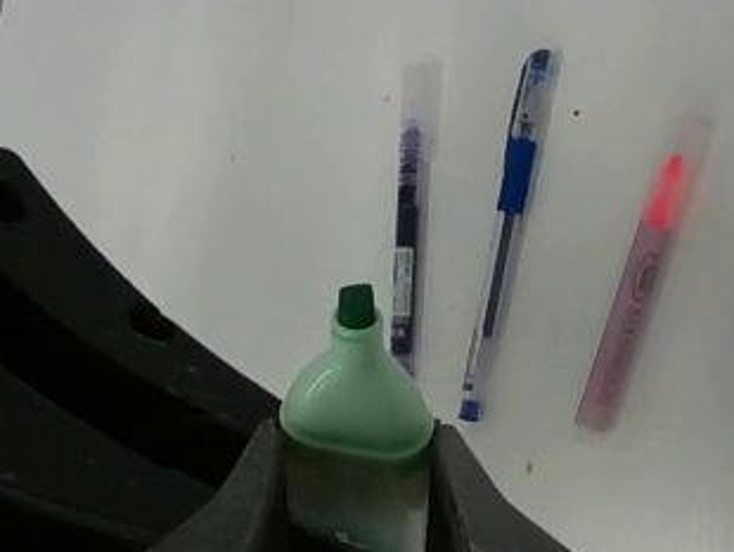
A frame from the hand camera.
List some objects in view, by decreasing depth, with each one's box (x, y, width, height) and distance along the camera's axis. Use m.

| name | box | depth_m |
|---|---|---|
| blue pen | [459, 50, 93, 372] | 0.366 |
| pink highlighter | [575, 118, 138, 313] | 0.324 |

